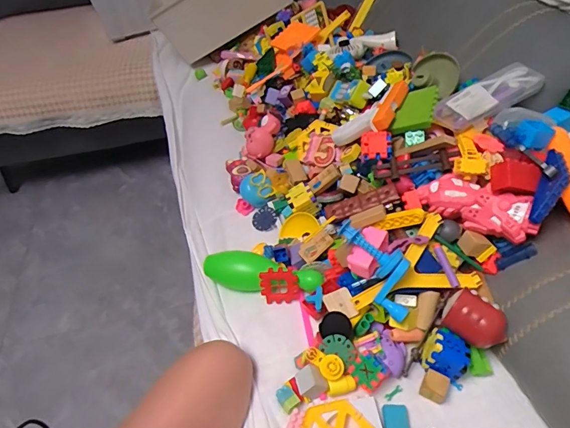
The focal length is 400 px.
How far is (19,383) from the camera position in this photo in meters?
1.023

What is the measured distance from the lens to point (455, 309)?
54.6 centimetres

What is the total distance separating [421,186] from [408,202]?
0.037m

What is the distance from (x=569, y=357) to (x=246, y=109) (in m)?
0.829

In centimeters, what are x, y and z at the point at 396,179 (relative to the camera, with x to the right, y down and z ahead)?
(18.3, -5.8, 66.0)

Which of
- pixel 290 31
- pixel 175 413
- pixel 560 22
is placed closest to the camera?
pixel 175 413

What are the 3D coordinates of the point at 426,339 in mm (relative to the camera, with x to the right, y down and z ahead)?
(208, 184, 589)

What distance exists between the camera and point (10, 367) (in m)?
1.057

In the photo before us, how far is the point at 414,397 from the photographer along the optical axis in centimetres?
55.8

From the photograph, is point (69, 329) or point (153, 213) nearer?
point (69, 329)

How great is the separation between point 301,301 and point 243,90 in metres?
0.626

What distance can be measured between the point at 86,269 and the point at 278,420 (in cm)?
102.8

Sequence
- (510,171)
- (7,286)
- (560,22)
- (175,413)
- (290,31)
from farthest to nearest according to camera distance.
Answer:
(7,286) > (290,31) > (560,22) > (510,171) > (175,413)

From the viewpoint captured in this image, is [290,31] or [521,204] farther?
[290,31]

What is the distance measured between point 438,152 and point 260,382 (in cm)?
45.9

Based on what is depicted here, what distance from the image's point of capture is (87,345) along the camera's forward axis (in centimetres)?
107.7

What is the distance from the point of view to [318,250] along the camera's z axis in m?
0.673

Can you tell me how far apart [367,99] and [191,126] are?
1.788 ft

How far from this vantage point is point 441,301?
1.937 feet

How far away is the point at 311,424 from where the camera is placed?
52.2 centimetres

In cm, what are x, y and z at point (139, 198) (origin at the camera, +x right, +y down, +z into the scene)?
(-53.4, -5.8, 147.0)

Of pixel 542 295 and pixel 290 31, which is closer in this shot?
pixel 542 295

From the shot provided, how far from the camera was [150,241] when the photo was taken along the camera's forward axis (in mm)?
1377
